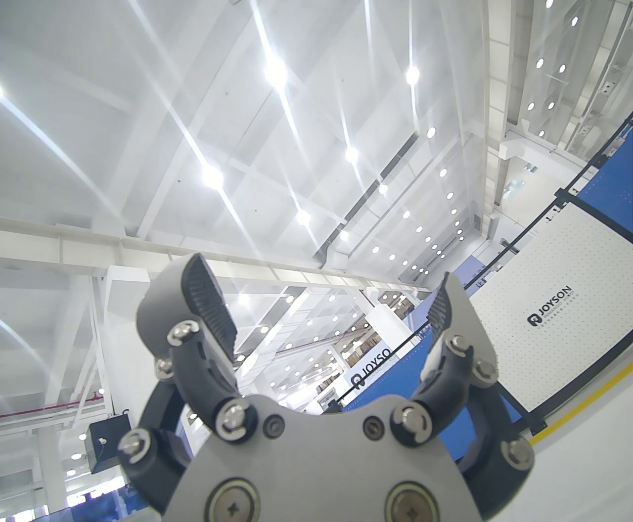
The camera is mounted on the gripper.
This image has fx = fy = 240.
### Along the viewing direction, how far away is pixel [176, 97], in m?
4.835 m from the camera.

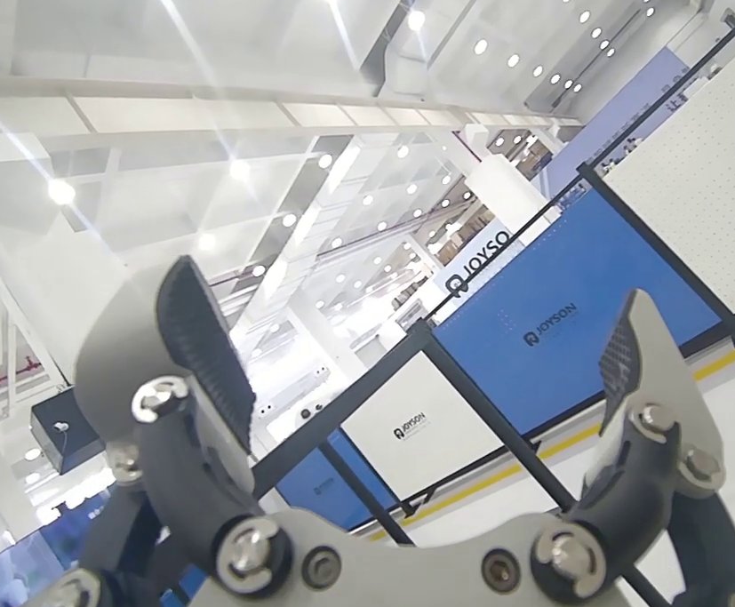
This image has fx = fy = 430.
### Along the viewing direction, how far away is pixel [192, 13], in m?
6.670 m from the camera.

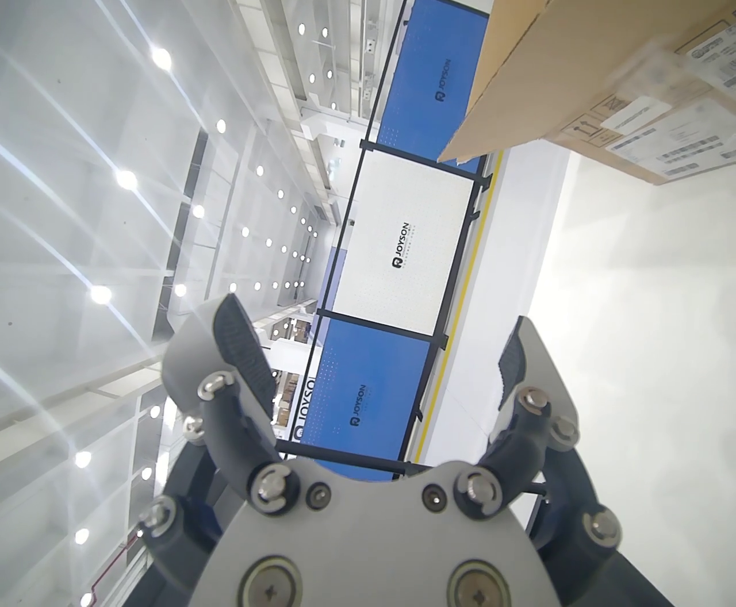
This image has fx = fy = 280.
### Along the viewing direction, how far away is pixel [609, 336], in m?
0.323 m from the camera.

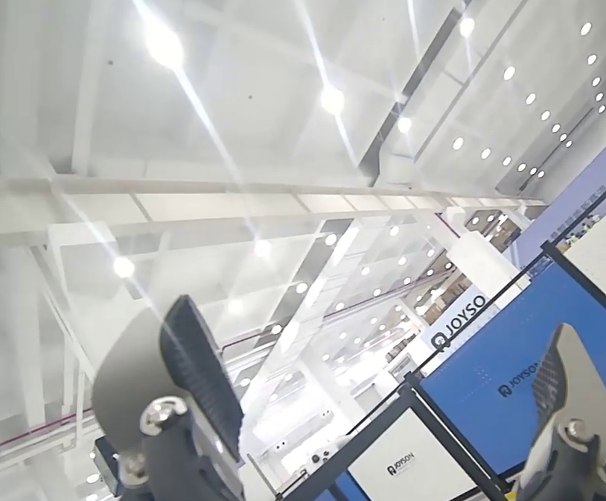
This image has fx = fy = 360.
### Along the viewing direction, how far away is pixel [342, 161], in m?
10.009 m from the camera.

